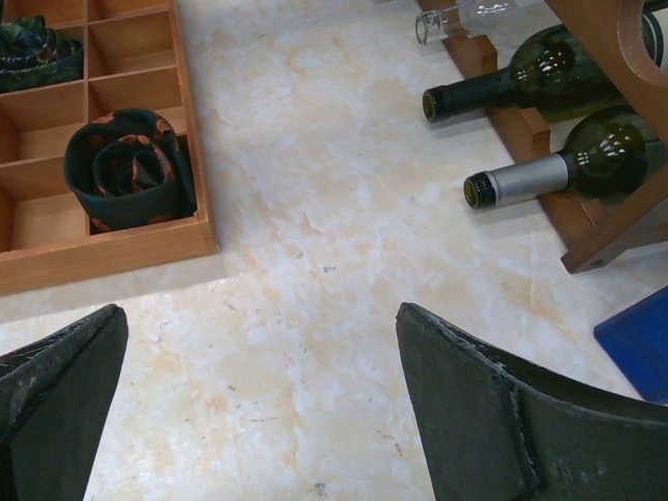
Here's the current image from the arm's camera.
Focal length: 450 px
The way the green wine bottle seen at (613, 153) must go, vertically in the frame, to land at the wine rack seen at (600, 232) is down.
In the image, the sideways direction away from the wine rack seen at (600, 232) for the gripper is left.
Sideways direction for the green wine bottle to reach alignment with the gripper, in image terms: left.
